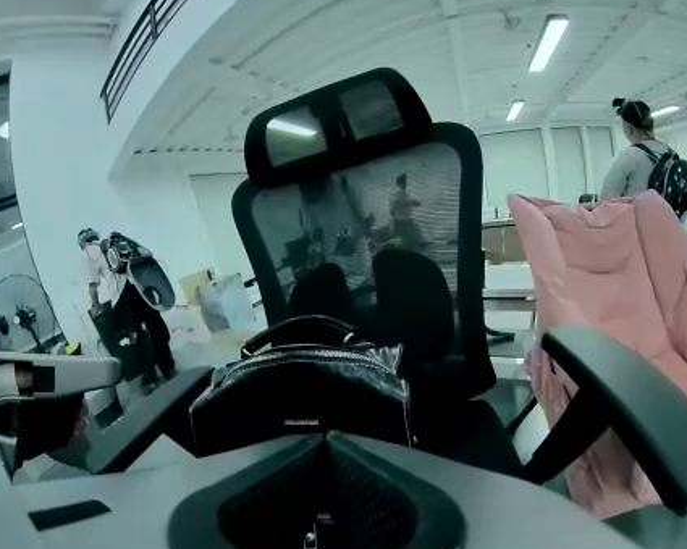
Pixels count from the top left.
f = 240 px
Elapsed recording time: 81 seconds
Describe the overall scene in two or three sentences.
A bag rests on the seat of an office chair with a mesh back and a headrest, in a bright room with pale walls and ceiling lights. Another seat with a fabric cover stands to the right, and people wearing packs are standing in the background on both sides. A fan is visible at the far left.
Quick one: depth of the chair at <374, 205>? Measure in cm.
It's roughly 46.8 cm from the lens.
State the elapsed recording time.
81 seconds
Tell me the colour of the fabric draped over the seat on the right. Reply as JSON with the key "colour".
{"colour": "pink"}
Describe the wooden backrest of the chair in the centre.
It's mesh, not wooden.
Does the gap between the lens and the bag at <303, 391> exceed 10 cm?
yep
